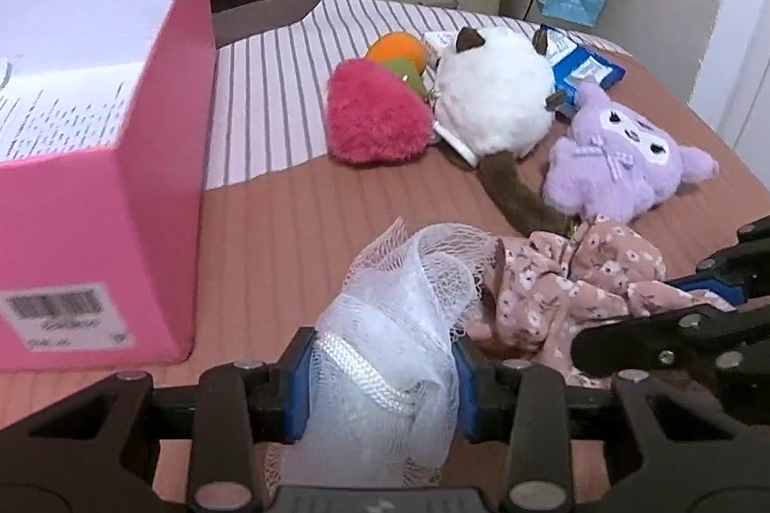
Q1. To centre the pink box at [1, 182] in the next shot, should the wrist yaw right or left?
A1. left

Q2. If the white plush at [492, 91] tows the purple plush at [616, 166] behind it, which way is the pair heading in the image, right or left?
A2. left

Q3. With pixel columns counted from the left edge, is the centre column minus the pink box at [1, 182]'s column negative or positive?
A3. positive

Q4. Working left-to-right across the frame, which of the purple plush at [616, 166] and the magenta plush at [377, 121] gets handled last, the magenta plush at [377, 121] or the purple plush at [616, 166]?
A4. the purple plush

